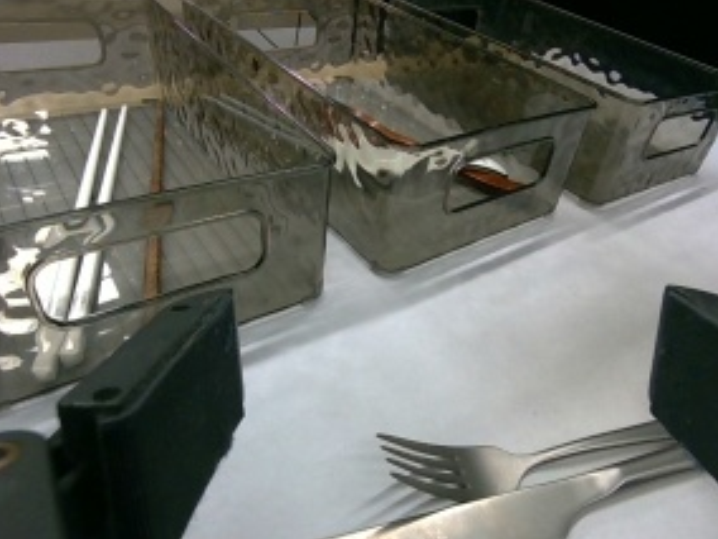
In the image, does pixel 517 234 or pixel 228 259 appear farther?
pixel 517 234

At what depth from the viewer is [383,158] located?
256 mm

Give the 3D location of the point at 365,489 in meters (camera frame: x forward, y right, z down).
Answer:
(0.198, 0.003, 0.080)

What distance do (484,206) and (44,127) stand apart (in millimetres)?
297

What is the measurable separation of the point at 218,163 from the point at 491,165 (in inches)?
7.38

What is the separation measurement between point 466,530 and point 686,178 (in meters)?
0.372

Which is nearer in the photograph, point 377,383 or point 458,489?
point 458,489

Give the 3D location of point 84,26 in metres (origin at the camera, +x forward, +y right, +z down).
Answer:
(0.385, -0.182, -0.163)

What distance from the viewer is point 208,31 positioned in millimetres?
376

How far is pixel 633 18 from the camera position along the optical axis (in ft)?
2.729

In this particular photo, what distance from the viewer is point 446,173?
27.0 centimetres

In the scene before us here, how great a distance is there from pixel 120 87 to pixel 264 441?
1.034ft

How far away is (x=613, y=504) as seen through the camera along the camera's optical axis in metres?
0.198

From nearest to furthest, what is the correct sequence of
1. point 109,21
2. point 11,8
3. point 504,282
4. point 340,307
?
point 340,307 → point 504,282 → point 11,8 → point 109,21

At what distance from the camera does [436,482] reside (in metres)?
0.201

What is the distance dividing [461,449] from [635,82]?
39.3 centimetres

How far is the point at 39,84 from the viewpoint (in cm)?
39.0

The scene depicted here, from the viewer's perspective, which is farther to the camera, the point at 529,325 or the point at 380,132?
the point at 529,325

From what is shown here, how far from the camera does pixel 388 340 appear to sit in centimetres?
25.8

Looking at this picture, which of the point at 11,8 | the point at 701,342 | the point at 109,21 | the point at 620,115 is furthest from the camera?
the point at 109,21

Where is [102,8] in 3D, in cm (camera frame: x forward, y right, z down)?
(38.4, -17.1, -17.5)

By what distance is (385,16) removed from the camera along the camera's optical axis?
0.465m

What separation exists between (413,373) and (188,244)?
139 mm
